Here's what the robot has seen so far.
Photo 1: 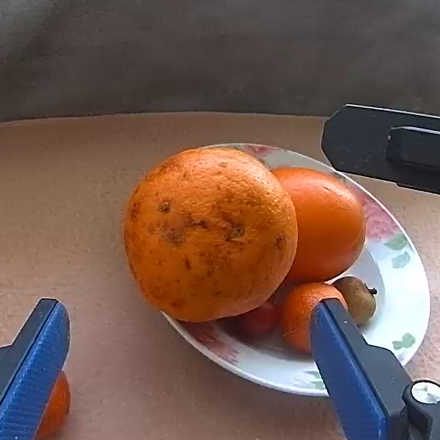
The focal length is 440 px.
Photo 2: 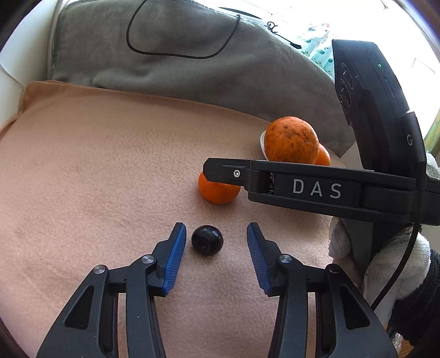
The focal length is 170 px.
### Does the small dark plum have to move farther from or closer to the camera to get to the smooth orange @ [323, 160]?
Farther

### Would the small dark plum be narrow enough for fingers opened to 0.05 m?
Yes

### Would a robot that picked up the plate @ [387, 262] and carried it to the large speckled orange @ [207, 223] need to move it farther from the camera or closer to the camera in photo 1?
Closer

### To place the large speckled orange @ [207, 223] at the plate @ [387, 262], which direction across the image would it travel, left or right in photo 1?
Right

